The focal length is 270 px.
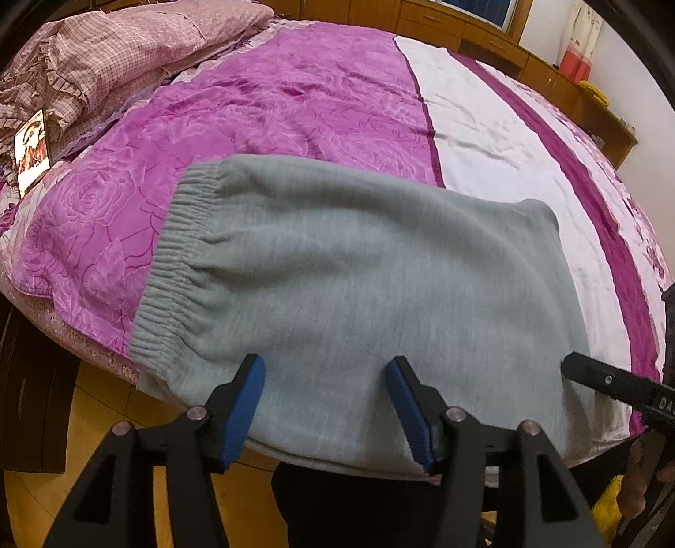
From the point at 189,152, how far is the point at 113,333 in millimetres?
169

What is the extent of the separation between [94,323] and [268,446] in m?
0.14

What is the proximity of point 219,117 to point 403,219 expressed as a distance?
247 millimetres

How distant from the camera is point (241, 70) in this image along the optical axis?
0.34 meters

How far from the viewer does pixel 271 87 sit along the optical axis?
29.2 cm

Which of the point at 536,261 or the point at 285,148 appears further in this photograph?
the point at 285,148

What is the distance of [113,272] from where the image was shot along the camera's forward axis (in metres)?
0.12

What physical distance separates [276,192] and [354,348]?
0.285 feet

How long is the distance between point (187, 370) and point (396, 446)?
0.10 m

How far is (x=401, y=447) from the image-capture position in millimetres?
100

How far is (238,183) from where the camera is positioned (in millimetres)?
133

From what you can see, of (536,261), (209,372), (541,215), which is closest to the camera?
(209,372)

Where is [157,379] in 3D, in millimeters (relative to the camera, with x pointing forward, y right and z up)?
(101, -86, -50)

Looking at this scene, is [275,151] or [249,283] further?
[275,151]

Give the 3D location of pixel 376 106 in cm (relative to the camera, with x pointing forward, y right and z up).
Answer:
(31.1, 5.4, 22.5)

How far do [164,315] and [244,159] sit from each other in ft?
0.31

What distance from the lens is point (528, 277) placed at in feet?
0.48

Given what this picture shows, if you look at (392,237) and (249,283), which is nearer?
(249,283)

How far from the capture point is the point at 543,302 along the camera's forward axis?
0.14m

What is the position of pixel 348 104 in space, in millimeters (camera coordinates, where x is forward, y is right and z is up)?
(296, 17, 217)

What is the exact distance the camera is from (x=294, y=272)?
0.12m

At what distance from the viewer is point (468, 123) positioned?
13.57 inches

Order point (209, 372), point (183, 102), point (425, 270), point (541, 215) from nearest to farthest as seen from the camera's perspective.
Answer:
1. point (209, 372)
2. point (425, 270)
3. point (541, 215)
4. point (183, 102)
